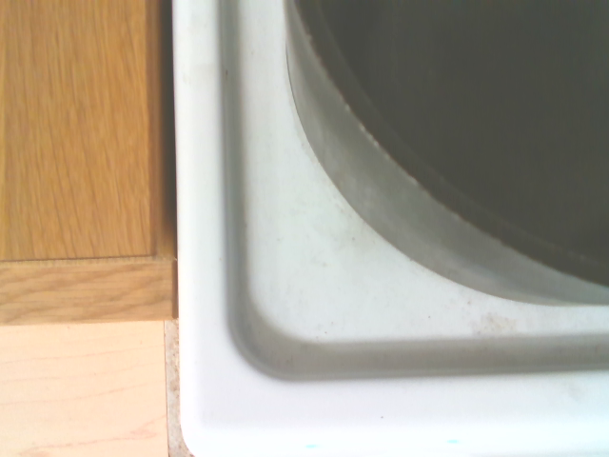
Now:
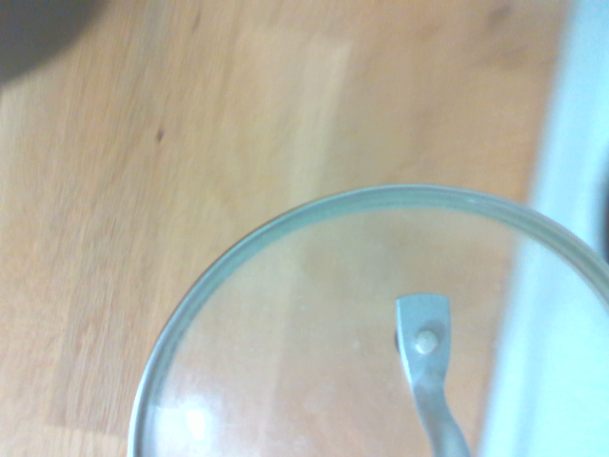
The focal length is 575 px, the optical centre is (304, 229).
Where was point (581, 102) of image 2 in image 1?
out of view
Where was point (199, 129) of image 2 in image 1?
out of view
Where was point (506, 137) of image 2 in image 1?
out of view
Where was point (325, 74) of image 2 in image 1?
out of view
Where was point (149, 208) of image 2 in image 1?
out of view
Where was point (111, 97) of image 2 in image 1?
out of view
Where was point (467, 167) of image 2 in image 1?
out of view
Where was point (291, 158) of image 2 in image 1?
out of view
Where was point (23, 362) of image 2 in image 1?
out of view
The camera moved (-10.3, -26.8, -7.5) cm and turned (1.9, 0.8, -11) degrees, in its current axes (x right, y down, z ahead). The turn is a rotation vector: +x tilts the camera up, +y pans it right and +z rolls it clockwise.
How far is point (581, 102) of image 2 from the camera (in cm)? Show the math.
In image 1: out of view, so can't triangulate
Depth ~ 29.4 cm
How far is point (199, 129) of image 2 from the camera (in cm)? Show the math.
In image 1: out of view, so can't triangulate
Depth ~ 29.8 cm
